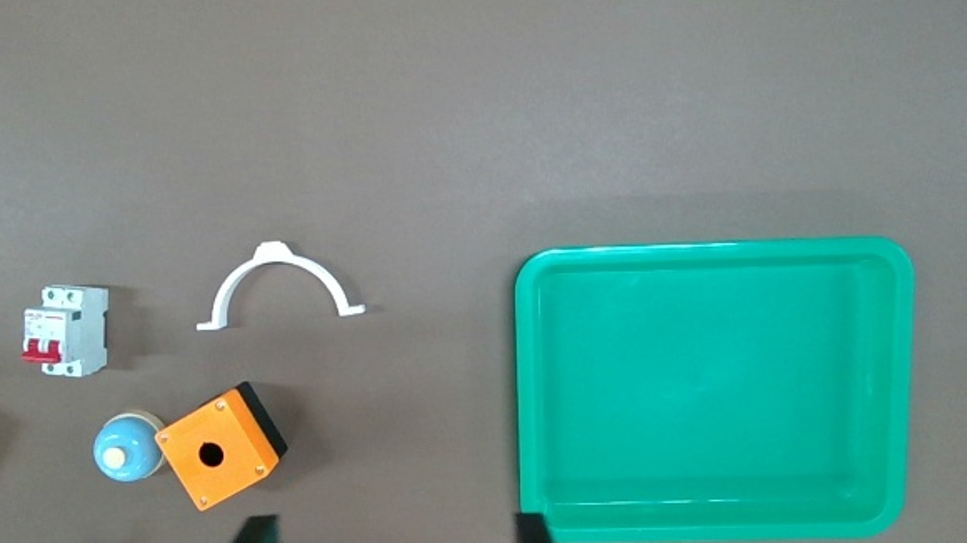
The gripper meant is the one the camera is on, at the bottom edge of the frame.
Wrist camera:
Sideways adjustment for the white clip (inches)?
5.2 left
Measured only along the gripper's pointing direction, how far away from the fingertips is the white clip (inches)?
16.5
State the up/down offset of the white clip from the gripper's pointing line in the gripper's own frame. (in inches)
2.4 up
